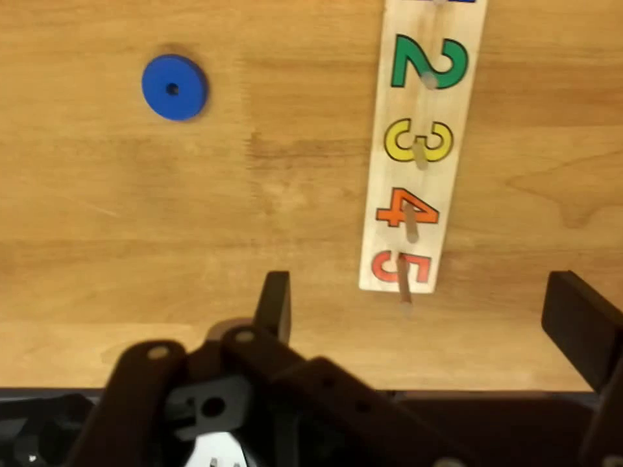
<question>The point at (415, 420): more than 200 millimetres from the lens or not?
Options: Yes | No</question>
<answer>No</answer>
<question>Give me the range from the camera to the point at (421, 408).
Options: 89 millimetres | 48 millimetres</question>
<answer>89 millimetres</answer>
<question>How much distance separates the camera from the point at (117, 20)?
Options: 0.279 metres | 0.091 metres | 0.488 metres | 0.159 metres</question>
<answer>0.279 metres</answer>
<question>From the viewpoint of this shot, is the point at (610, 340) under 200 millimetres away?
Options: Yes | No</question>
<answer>Yes</answer>
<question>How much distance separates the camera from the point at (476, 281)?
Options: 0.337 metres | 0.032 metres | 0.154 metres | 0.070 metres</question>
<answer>0.337 metres</answer>
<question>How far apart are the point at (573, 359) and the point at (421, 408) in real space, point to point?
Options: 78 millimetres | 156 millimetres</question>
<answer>78 millimetres</answer>
